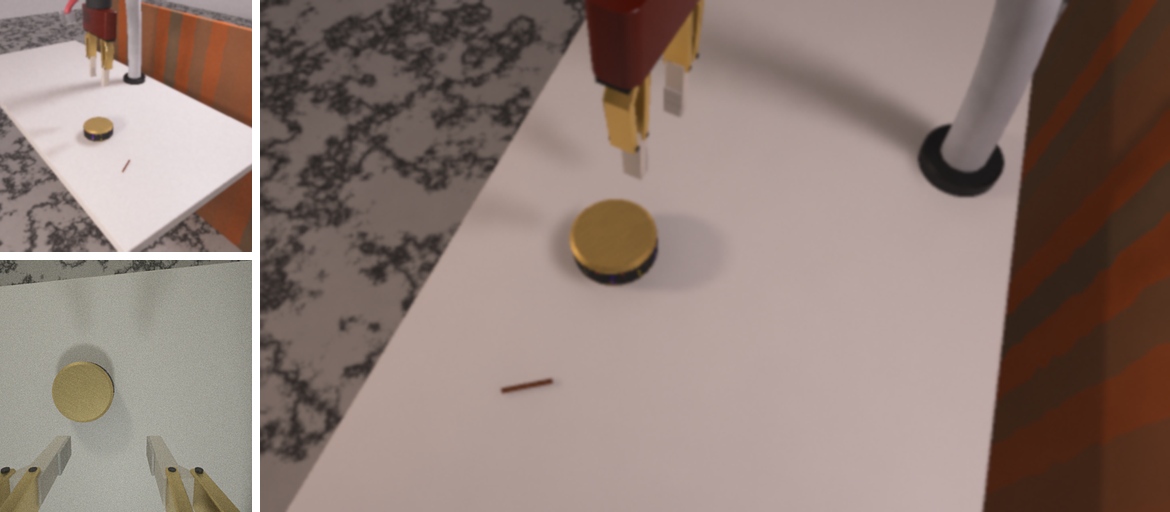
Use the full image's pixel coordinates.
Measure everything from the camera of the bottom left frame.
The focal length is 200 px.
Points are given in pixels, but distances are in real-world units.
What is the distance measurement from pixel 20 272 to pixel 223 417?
105.1 centimetres

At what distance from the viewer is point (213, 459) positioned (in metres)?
0.317

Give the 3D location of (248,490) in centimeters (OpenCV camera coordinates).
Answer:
(19.8, 16.9, 32.3)

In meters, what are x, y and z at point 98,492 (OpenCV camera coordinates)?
(-0.045, 0.172, 0.320)

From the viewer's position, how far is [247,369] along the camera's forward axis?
303mm

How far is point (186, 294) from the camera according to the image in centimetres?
29.1

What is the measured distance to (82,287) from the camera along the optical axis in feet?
0.945

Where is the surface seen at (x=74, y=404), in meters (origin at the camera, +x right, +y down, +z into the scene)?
(-0.070, 0.026, 0.270)

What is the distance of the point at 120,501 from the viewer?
1.056ft

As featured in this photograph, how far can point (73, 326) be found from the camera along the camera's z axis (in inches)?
11.55

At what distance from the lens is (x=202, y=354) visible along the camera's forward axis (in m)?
0.300

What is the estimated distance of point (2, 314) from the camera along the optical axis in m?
0.290

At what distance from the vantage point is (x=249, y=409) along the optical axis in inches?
12.17

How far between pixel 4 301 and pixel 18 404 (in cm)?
15.4
